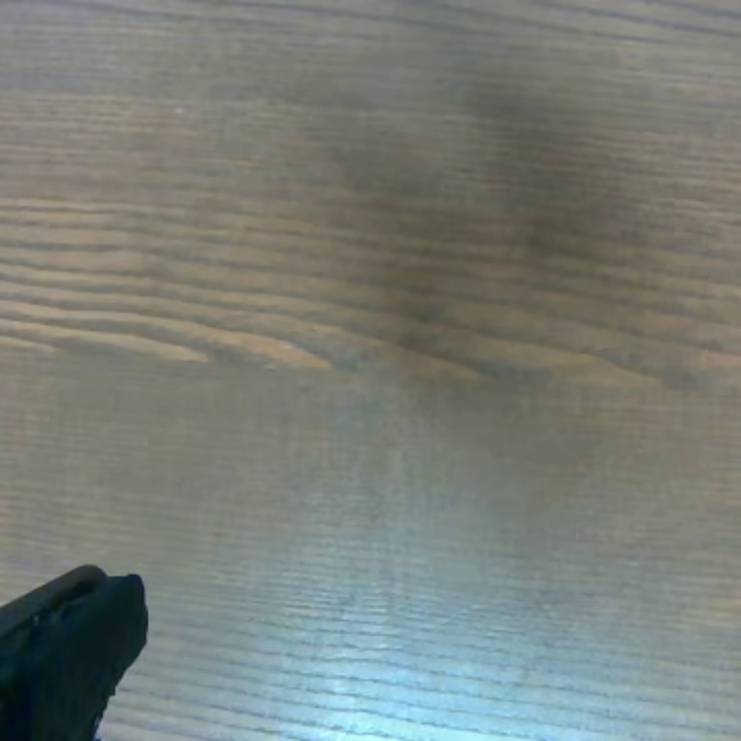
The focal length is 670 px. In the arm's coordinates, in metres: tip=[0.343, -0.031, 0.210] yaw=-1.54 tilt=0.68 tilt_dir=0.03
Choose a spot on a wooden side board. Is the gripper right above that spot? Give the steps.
Wooden side board: at (447, 558)
Spot straight below the gripper: (444, 551)
Error right in the picture: about 0.001 m
Error up in the picture: about -0.004 m
Picture right, in the arm's axes = (cos(yaw), sin(yaw)) = (cos(-1.54), sin(-1.54)) = (0.031, -1.000)
Picture up, in the arm's axes = (-sin(yaw), cos(yaw)) = (1.000, 0.031)
Move = error right * picture right + error up * picture up = 0.001 * (0.031, -1.000) + (-0.004) * (1.000, 0.031) = (-0.004, -0.001) m
Goal = tip + move = (0.343, -0.031) + (-0.004, -0.001) = (0.339, -0.032) m
Distance to move = sqrt((-0.004)^2 + (-0.001)^2) = 0.004 m
Lined up (within 0.02 m)? 0.004 < 0.02, so yes
